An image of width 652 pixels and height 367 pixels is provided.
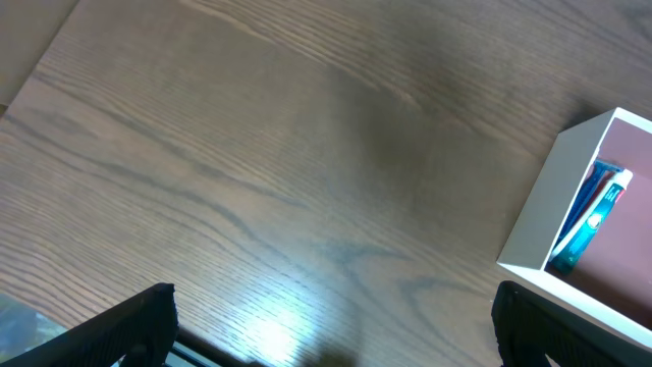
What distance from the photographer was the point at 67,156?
0.44 metres

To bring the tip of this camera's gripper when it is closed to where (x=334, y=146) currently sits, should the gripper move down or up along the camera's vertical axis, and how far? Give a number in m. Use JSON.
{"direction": "up", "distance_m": 0.082}

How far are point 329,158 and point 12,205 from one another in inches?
16.52

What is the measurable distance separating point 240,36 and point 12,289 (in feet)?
1.44

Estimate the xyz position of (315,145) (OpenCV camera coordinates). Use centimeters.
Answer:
(-1.7, -5.0, 43.0)

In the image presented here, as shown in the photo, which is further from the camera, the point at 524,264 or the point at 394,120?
the point at 394,120

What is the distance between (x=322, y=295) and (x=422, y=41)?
359 millimetres

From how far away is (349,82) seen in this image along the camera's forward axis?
442 millimetres

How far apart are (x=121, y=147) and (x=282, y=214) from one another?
0.771 feet

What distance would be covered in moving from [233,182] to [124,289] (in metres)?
0.19

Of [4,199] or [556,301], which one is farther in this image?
[4,199]

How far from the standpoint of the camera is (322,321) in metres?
0.40

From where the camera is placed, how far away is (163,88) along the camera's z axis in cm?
44.8

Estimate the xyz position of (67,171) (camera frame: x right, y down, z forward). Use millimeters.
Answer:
(-345, -16, 434)

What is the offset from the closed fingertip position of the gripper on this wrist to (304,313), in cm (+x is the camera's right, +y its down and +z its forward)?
(-2.8, 12.3, 30.5)

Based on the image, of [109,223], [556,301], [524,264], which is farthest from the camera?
[109,223]

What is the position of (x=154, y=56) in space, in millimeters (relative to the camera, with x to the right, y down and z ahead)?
(-241, -176, 455)

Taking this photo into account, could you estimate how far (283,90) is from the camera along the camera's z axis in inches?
17.43

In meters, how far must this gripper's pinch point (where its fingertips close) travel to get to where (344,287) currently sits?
0.32

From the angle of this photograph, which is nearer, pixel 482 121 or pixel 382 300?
pixel 382 300

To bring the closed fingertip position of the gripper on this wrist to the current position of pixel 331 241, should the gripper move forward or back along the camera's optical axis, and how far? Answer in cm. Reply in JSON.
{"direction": "forward", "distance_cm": 31.6}

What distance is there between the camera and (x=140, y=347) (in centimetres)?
8.5

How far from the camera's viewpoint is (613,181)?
39.3cm

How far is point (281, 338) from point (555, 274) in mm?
339

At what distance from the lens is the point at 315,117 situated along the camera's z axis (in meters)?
0.44

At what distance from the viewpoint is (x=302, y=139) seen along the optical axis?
0.43 m

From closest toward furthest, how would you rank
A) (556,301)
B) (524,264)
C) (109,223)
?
(524,264) < (556,301) < (109,223)
